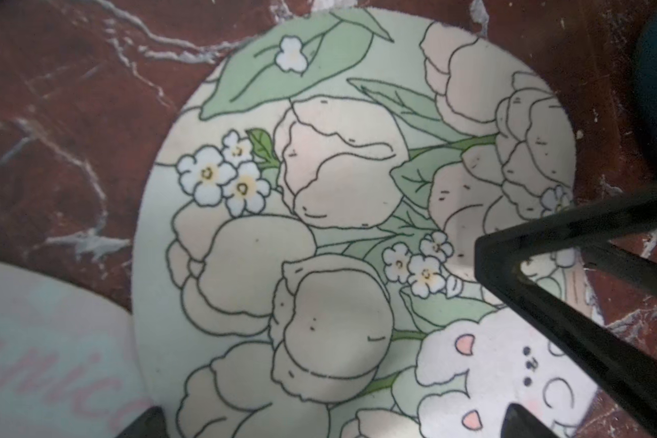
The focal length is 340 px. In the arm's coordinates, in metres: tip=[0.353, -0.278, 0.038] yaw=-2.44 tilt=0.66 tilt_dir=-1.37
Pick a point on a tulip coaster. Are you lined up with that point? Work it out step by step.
Tulip coaster: at (373, 140)
Spot straight below the gripper: (313, 394)
Error right in the picture: about 0.022 m
Error up in the picture: about 0.081 m
Picture right, in the arm's axes = (cos(yaw), sin(yaw)) = (cos(-2.44), sin(-2.44)) = (-0.764, -0.645)
Picture up, in the arm's axes = (-sin(yaw), cos(yaw)) = (0.645, -0.764)
Move = error right * picture right + error up * picture up = 0.022 * (-0.764, -0.645) + 0.081 * (0.645, -0.764) = (0.035, -0.076) m
New position = tip + move = (0.353, -0.278) + (0.035, -0.076) = (0.388, -0.354) m
Distance to move = sqrt(0.035^2 + (-0.076)^2) = 0.084 m
Lined up (within 0.02 m)? 0.084 >= 0.02, so no
